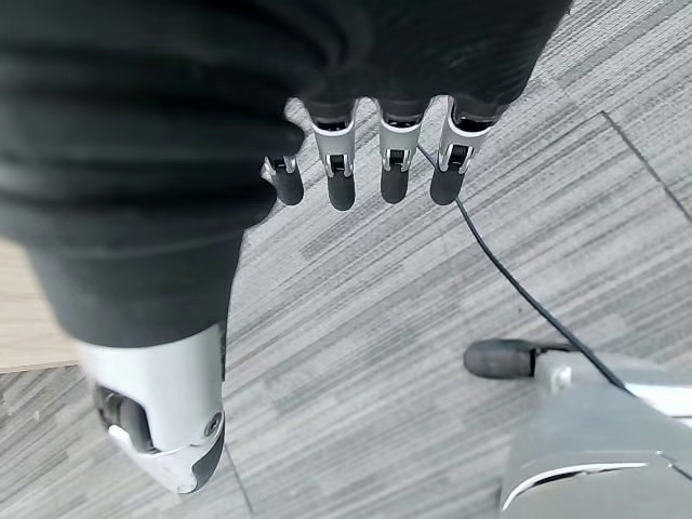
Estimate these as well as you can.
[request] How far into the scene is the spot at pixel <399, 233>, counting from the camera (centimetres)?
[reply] That's 66.3 cm.
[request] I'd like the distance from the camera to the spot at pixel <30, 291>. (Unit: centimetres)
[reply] The spot at pixel <30, 291> sits about 67.1 cm away.
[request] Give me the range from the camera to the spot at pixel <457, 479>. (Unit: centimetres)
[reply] 59.1 cm from the camera.
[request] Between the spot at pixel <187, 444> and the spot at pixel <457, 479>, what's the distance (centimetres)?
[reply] roughly 64.4 cm
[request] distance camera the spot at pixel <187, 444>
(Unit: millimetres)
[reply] The spot at pixel <187, 444> sits about 87 mm away.
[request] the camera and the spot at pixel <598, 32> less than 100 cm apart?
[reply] yes
